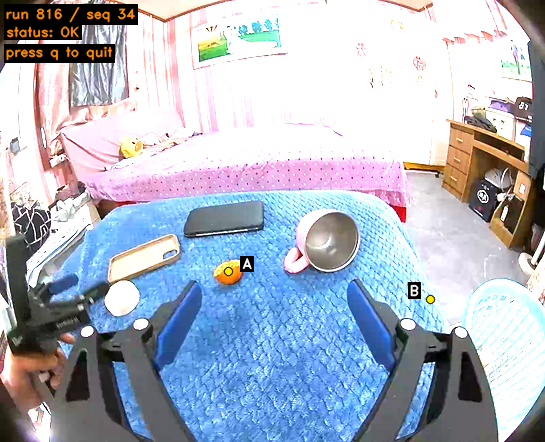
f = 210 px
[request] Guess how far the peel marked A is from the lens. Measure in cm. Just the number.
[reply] 26.2
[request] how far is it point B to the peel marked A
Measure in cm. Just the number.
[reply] 26.4
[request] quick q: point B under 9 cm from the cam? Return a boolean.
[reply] False
